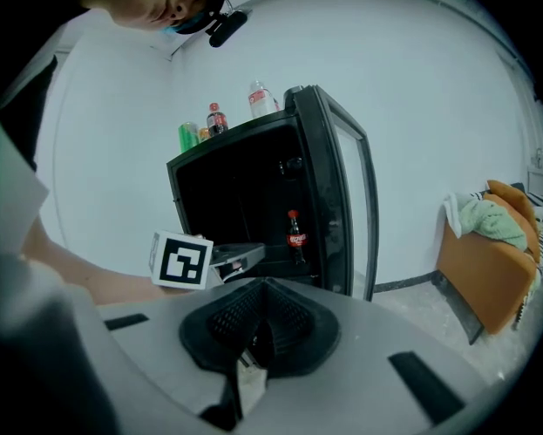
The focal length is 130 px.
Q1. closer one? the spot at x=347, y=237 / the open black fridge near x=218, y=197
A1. The spot at x=347, y=237 is closer to the camera.

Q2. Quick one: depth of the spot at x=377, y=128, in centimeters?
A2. Approximately 54.2 centimeters.

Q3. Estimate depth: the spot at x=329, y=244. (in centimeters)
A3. 21.6 centimeters or so.

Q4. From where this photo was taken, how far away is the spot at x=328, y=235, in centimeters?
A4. About 21.4 centimeters.

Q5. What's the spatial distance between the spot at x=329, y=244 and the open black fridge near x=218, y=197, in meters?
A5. The distance is about 0.388 meters.

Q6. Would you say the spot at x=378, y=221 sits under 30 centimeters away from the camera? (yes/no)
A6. no

